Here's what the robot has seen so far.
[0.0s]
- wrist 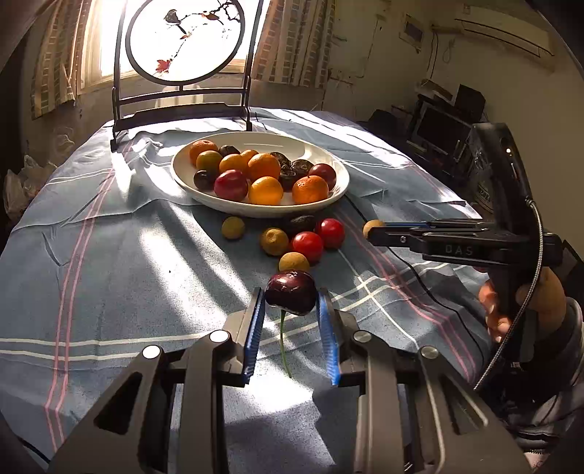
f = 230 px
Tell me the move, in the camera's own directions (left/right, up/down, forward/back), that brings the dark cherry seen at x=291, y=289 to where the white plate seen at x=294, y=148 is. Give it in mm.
9 mm right / 196 mm up / 283 mm forward
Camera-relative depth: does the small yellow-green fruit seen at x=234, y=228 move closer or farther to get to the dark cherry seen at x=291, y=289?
Closer
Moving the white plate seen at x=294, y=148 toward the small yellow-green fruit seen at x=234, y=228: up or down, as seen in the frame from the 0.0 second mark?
Down
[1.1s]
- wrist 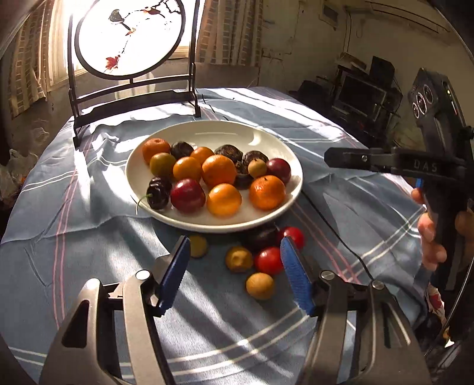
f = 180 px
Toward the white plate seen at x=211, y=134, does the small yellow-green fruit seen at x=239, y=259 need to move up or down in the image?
Up
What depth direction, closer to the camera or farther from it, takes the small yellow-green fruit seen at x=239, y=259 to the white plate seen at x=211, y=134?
Farther
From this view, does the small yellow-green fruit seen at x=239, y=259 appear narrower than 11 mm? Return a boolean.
False
